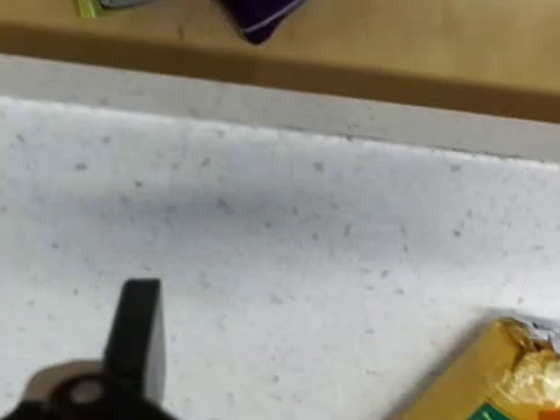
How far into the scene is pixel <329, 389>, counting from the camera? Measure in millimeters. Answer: It's about 262 millimeters away.
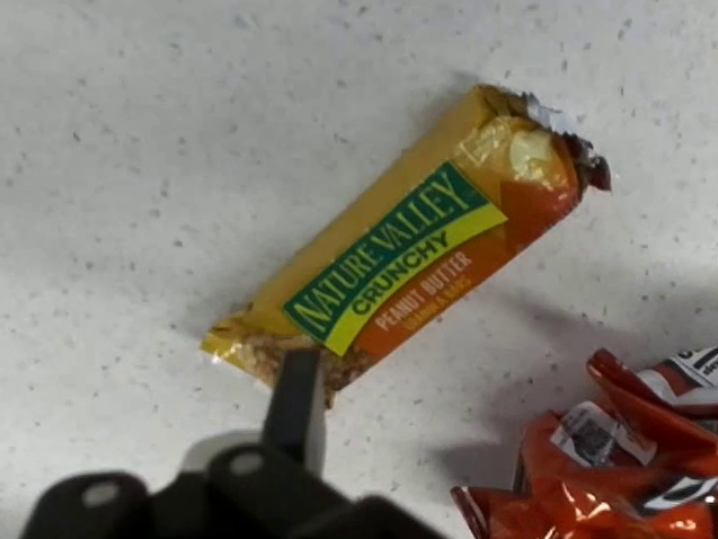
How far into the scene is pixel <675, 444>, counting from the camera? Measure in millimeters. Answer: It's about 232 millimeters away.
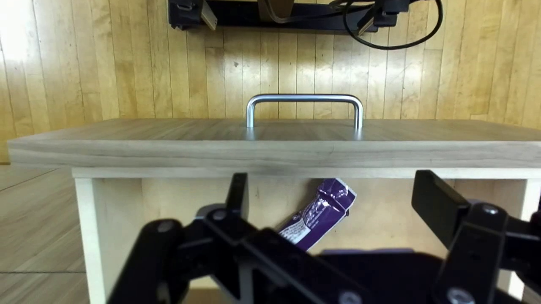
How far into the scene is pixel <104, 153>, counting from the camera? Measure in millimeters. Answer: It's about 220 millimeters away.
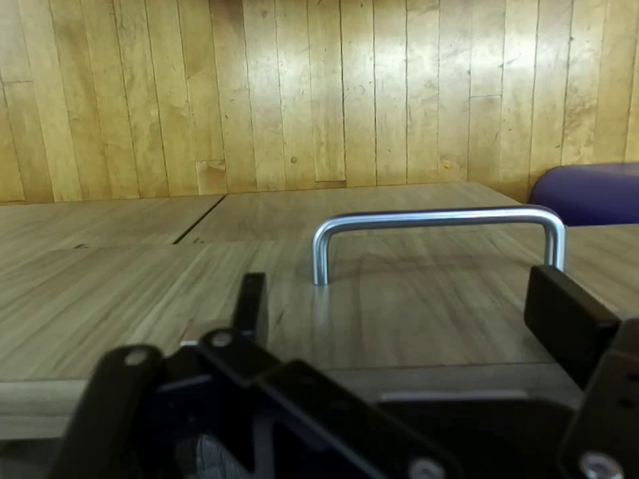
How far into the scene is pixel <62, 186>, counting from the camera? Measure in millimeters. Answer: It's about 931 millimeters away.
